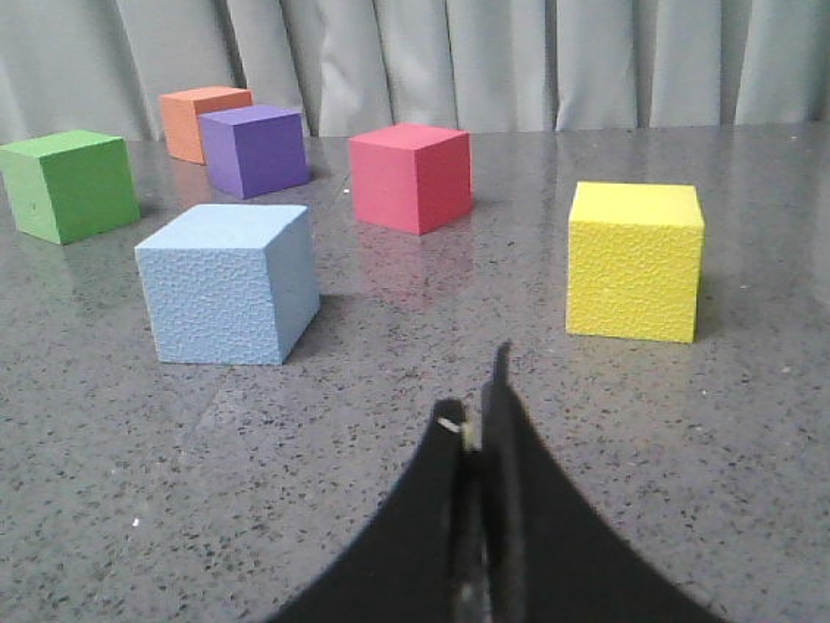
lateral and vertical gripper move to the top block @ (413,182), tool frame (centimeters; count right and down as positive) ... (-4.0, 5.3)
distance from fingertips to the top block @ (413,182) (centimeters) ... 37.0
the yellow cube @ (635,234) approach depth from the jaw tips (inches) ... 8.3
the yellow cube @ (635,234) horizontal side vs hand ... right
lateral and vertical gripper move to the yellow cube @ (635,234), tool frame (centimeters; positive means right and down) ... (7.2, 3.6)
